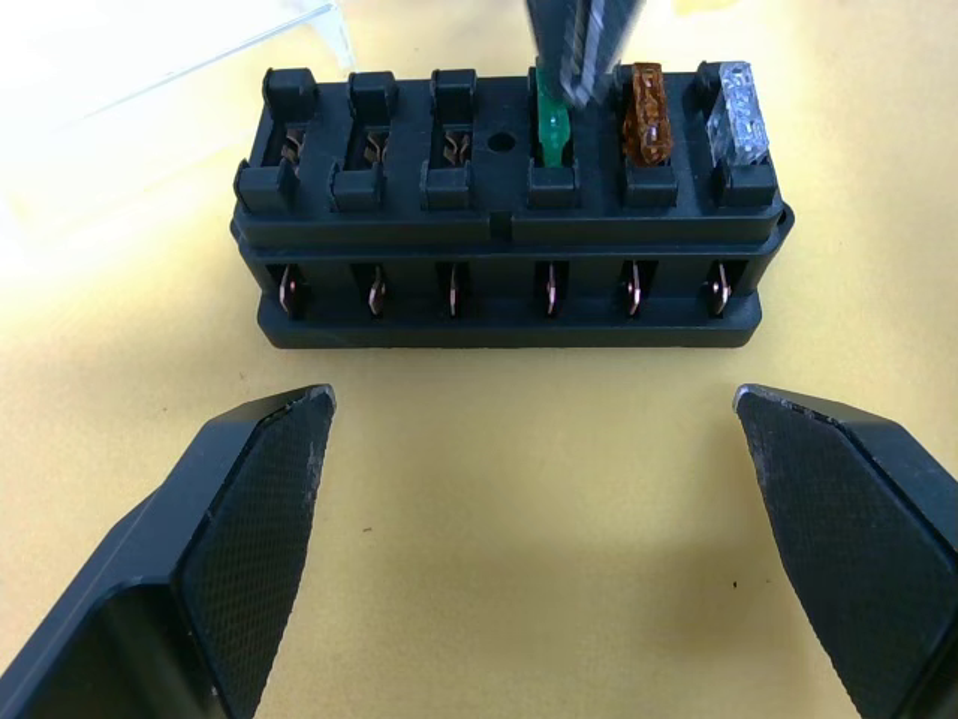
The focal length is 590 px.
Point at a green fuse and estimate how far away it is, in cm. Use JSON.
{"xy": [554, 116], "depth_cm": 9.4}
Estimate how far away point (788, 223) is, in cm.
11.1
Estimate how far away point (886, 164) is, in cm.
13.0
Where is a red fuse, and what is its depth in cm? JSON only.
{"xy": [647, 131], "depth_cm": 9.2}
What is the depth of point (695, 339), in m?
0.110
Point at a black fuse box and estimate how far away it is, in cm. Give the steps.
Location: (404, 217)
Edges: (237, 205), (786, 205)
Apparent size = 786 - 237 = 549 px
Actual size ≈ 9.0 cm
Depth = focal length × actual size / apparent size = 590 × 9.0 / 549 = 9.7 cm
